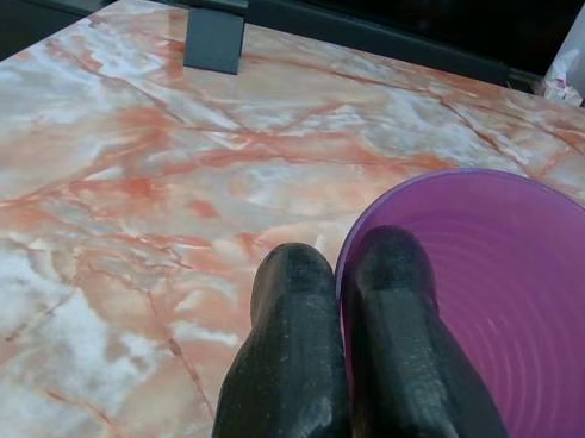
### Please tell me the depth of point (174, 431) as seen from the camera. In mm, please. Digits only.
224

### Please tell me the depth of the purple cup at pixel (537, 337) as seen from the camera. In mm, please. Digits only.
126

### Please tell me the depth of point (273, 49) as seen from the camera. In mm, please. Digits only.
717

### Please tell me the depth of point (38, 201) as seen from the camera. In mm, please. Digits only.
337

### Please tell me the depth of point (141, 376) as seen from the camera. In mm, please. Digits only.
244

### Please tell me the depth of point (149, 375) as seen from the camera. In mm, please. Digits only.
246

